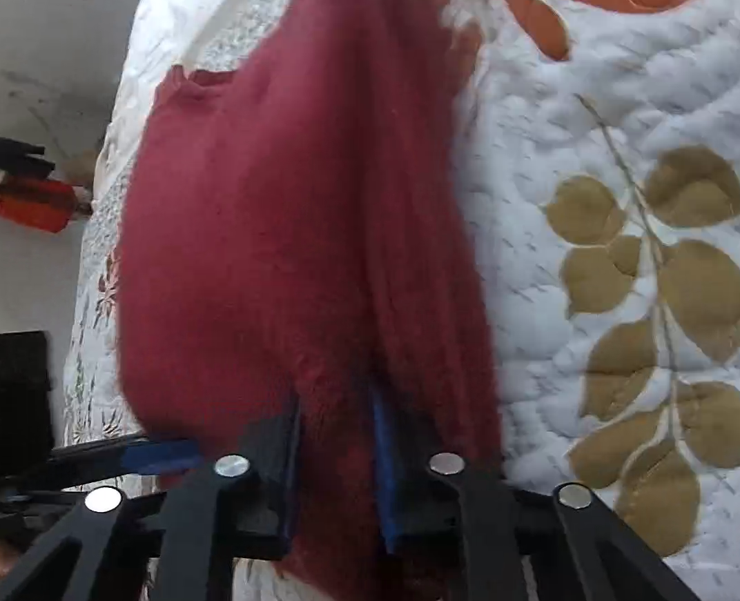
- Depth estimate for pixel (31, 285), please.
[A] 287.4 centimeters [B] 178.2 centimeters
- B
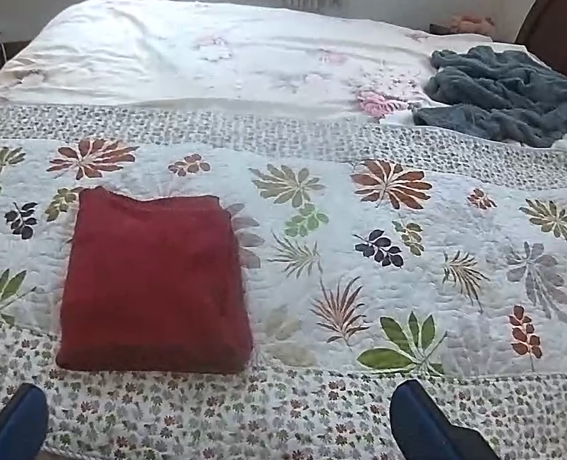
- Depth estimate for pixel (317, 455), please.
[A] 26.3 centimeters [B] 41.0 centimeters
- B
